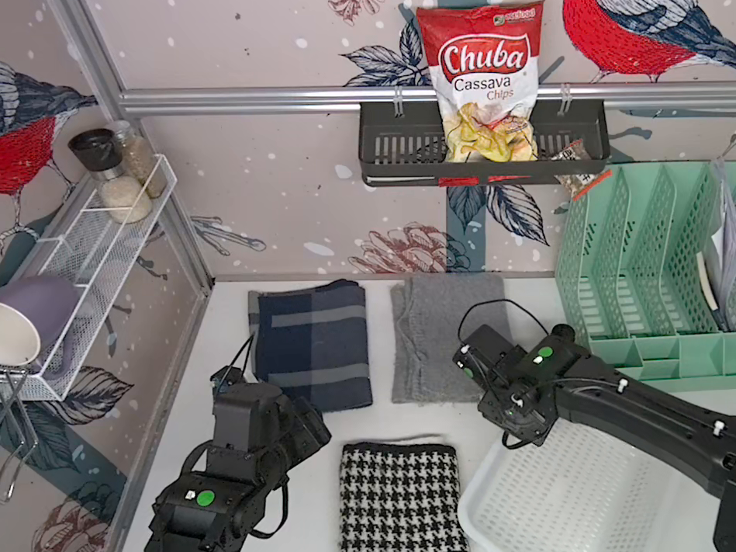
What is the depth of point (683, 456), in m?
0.507
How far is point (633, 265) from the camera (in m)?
1.210
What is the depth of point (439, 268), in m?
1.272
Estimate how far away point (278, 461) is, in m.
0.633
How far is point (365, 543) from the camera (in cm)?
82.3
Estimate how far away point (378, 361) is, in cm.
108.3
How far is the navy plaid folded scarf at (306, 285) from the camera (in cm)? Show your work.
True span: about 22.9 cm
Edges: (250, 289), (361, 281)
Span in pixels = sqrt((361 - 250)^2 + (289 - 281)^2) = 111 px
Focal length: about 560 px
Depth = focal length * true span / span in pixels = 560 * 22.9 / 111 = 115.5 cm
